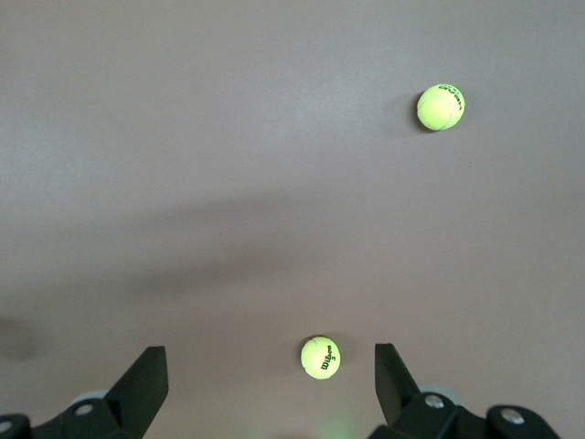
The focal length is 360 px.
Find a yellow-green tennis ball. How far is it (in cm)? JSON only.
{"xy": [441, 104], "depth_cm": 51.2}
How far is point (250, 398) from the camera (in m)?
0.664
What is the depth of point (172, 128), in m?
0.558
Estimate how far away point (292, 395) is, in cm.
66.6
